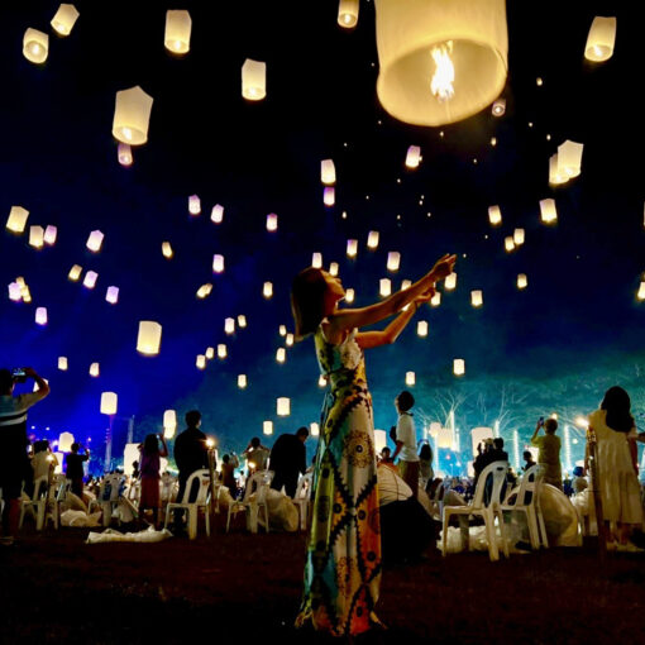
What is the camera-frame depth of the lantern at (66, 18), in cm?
653.1
